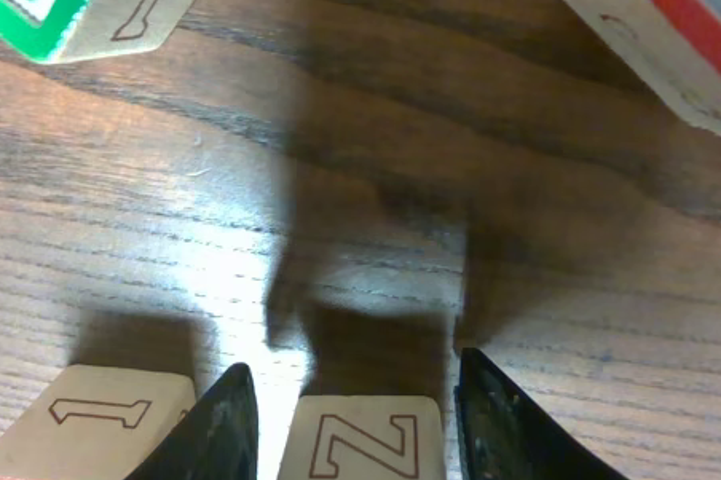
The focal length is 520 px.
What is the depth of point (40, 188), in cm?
9.9
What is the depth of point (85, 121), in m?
0.094
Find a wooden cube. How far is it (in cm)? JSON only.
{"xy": [364, 453], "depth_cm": 9.1}
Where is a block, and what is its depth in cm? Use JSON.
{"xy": [718, 3], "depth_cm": 5.1}
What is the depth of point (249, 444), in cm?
8.6
